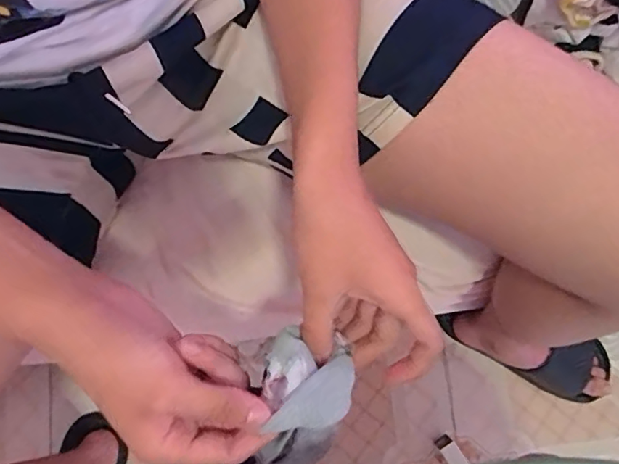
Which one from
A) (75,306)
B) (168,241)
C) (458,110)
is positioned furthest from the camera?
(168,241)

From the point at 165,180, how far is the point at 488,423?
613mm

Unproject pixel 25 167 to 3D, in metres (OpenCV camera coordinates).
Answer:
(-0.208, -0.048, 0.384)

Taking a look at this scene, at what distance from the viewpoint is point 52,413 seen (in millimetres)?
805

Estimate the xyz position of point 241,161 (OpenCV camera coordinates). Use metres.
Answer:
(-0.064, -0.067, 0.487)

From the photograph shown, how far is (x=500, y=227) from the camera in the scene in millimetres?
357

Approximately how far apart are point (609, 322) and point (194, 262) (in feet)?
1.141

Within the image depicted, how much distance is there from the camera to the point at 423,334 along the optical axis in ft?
1.024

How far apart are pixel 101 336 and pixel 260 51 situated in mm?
229

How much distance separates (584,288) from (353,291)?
16.5 cm

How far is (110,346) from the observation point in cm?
28.1

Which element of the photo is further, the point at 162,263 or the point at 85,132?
the point at 162,263

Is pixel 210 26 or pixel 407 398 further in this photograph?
pixel 407 398

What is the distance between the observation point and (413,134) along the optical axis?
0.340 meters

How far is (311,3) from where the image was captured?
1.027 ft

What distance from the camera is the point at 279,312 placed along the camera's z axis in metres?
0.502

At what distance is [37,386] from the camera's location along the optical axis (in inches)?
31.40

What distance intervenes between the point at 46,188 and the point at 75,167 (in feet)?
0.095

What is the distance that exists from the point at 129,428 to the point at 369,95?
9.79 inches

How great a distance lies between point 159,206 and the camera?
477 millimetres

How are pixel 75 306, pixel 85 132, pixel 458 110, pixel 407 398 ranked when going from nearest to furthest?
pixel 75 306
pixel 458 110
pixel 85 132
pixel 407 398

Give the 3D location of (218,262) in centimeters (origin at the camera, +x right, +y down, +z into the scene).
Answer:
(-8.3, 2.8, 47.5)
